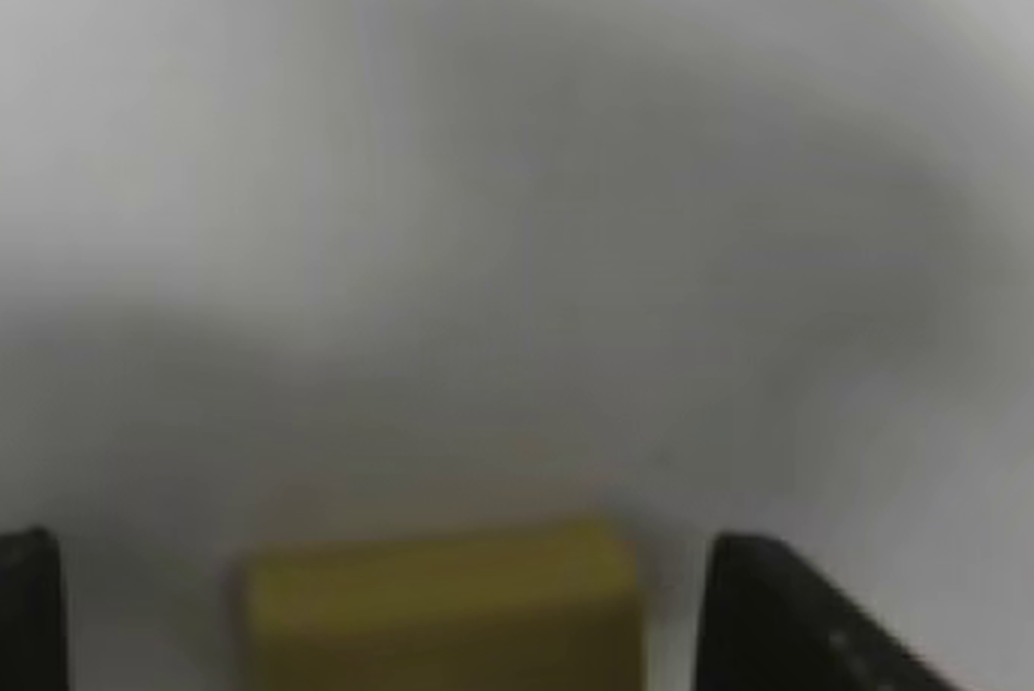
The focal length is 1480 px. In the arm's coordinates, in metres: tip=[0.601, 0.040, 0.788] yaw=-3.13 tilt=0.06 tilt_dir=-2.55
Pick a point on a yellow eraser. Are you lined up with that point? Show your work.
Yellow eraser: at (444, 677)
Spot straight below the gripper: (374, 639)
Gap right in the picture ≈ 0.005 m
Gap up in the picture ≈ -0.002 m
Picture right, in the arm's axes = (cos(yaw), sin(yaw)) = (cos(-3.13), sin(-3.13)) = (-1.000, -0.012)
Picture up, in the arm's axes = (-sin(yaw), cos(yaw)) = (0.012, -1.000)
Move = gap right · picture right + gap up · picture up = 0.005 · (-1.000, -0.012) + (-0.002) · (0.012, -1.000) = (-0.005, 0.002) m
Target = tip + move = (0.601, 0.040) + (-0.005, 0.002) = (0.596, 0.042) m
Distance to move = √((-0.005)² + 0.002²) = 0.005 m
Lined up (within 0.02 m)? 0.005 < 0.02, so yes
